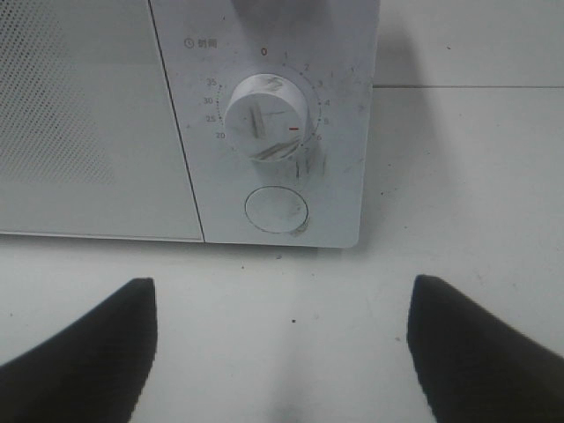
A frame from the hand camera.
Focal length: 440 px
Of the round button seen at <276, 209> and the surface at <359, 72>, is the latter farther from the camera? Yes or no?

no

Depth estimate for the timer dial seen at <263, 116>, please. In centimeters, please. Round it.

about 19 cm

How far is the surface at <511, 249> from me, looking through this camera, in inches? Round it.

about 11 in

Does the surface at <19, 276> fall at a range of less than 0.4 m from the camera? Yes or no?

yes

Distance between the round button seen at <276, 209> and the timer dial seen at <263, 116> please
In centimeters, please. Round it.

about 7 cm

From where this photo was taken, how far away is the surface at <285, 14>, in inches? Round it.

about 7 in

